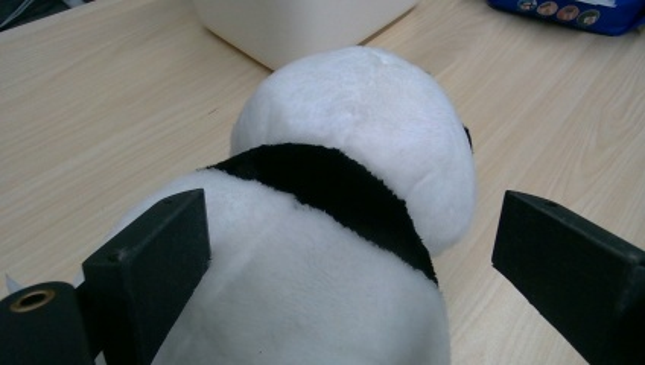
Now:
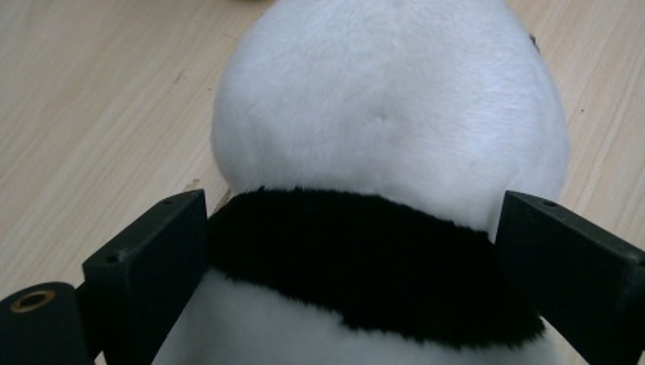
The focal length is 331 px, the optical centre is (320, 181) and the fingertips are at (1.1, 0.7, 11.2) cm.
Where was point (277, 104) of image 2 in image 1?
[291, 96]
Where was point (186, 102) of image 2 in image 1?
[212, 128]
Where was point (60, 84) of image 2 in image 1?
[120, 93]
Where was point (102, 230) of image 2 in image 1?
[103, 200]
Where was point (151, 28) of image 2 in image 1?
[205, 76]
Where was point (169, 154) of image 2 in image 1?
[185, 159]
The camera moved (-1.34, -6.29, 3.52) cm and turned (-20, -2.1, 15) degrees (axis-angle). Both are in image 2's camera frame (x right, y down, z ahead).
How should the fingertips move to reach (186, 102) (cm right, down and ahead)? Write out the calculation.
Same point in image 1: (212, 128)
Lens distortion: small
Corrected for the turn = (212, 128) rotated by (20, 2.1, -15) degrees = (187, 33)
Disparity in y = 33 − 102 = -69 px
Pixels from centre = 33 − 181 = -148 px
Depth = (focal length × move down − pixels from centre × move ahead) / disparity = (331 × (-6.29) − (-148) × 3.52) / (-69) = (-2081.99 − (-520.96)) / (-69) = -1561.03 / (-69) = 22.6 cm
Right of the camera ≈ -9.3 cm
Down from the camera ≈ -5.5 cm
From the fingertips = (right, down, depth) − fingertips = (-9.3, -5.5, 22.6) − (1.1, 0.7, 11.2) = (-10.4, -6.2, 11.4) cm
Between the fingers? no
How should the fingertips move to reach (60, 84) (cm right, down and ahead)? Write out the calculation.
Same point in image 1: (120, 93)
Lens distortion: small
Corrected for the turn = (120, 93) rotated by (20, 2.1, -15) degrees = (76, 21)
Disparity in y = 21 − 84 = -63 px
Pixels from centre = 21 − 181 = -160 px
Depth = (focal length × move down − pixels from centre × move ahead) / disparity = (331 × (-6.29) − (-160) × 3.52) / (-63) = (-2081.99 − (-563.2)) / (-63) = -1518.79 / (-63) = 24.1 cm
Right of the camera ≈ -19.2 cm
Down from the camera ≈ -7.2 cm
From the fingertips = (right, down, depth) − fingertips = (-19.2, -7.2, 24.1) − (1.1, 0.7, 11.2) = (-20.3, -7.9, 12.9) cm
Between the fingers? no
